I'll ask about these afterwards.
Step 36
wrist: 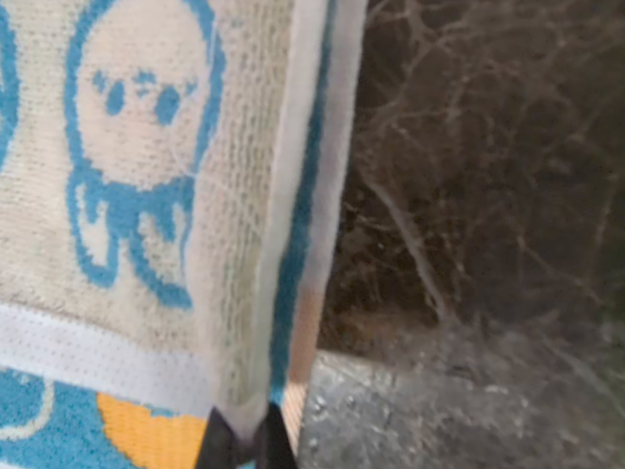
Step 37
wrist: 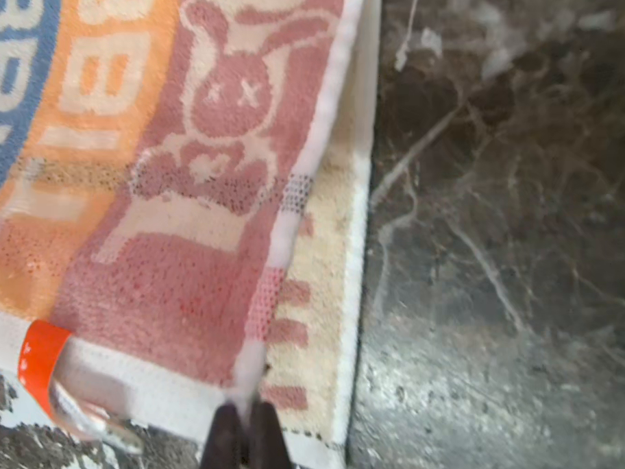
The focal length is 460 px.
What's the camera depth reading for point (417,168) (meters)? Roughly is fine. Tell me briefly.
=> Close to 0.15 meters.
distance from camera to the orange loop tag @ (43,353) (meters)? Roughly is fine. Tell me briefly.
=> Somewhere near 0.12 meters.
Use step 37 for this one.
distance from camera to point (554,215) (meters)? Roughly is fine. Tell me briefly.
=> Point (554,215) sits about 0.14 meters away.
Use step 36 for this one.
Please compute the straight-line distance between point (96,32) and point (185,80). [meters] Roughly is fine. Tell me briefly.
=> Looks like 0.02 meters.
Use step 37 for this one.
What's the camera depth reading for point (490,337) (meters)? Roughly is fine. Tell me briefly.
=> Looks like 0.16 meters.
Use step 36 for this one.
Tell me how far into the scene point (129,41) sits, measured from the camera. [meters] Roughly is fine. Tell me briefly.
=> I'd estimate 0.09 meters.
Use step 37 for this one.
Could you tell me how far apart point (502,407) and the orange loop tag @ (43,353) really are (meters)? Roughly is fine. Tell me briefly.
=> 0.14 meters or so.
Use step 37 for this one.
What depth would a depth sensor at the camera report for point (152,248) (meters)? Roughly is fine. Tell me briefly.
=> Approximately 0.13 meters.
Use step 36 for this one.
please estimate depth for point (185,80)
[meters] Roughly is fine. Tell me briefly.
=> It's about 0.09 meters away.
